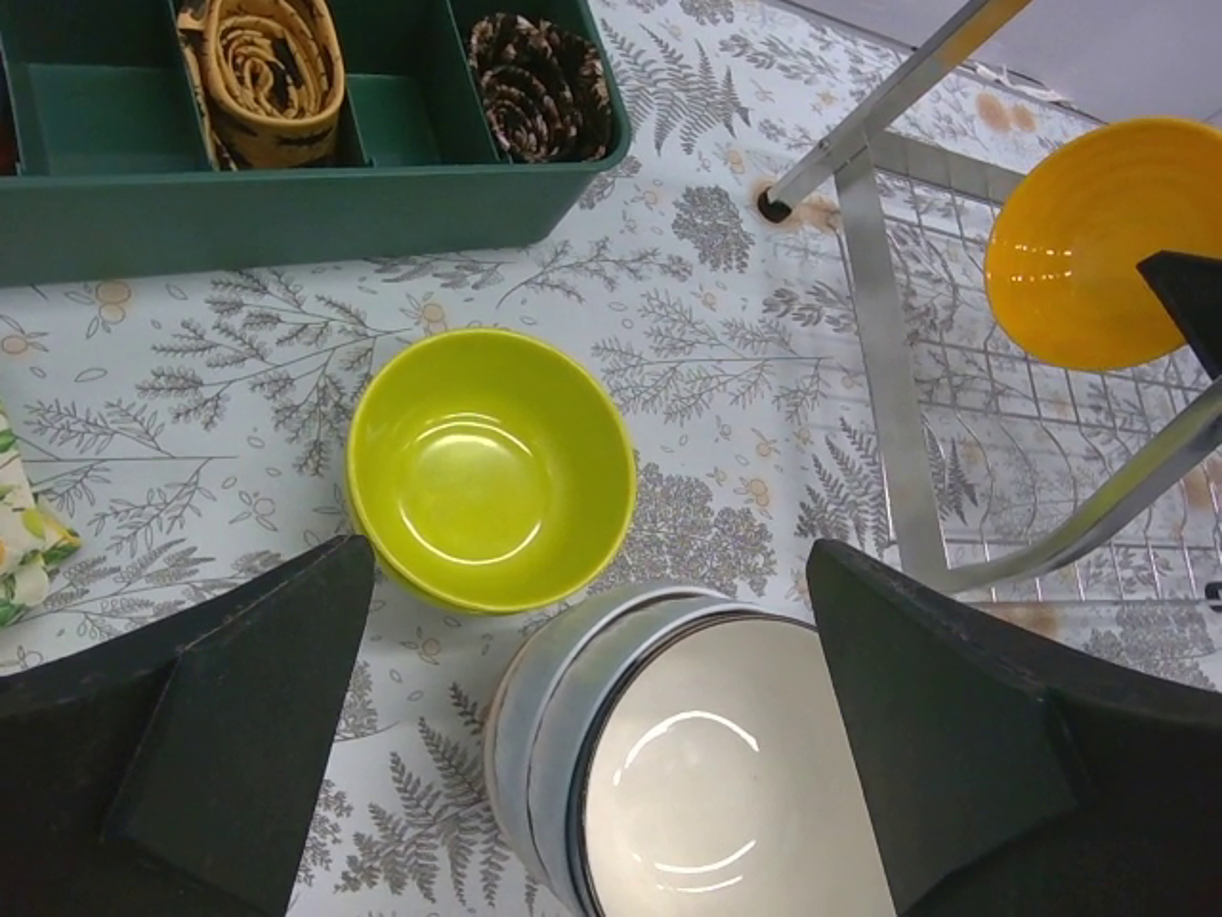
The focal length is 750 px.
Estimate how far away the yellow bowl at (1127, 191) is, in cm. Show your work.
True span ≈ 12.4 cm
Edges: (1103, 128), (1103, 369)
Span in the image = 369 - 128 = 241 px
Distance from the camera = focal length · true span / span in the image = 750 · 12.4 / 241 = 38.6 cm
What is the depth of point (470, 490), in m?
0.32
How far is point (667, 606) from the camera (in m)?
0.24
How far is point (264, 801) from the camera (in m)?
0.10
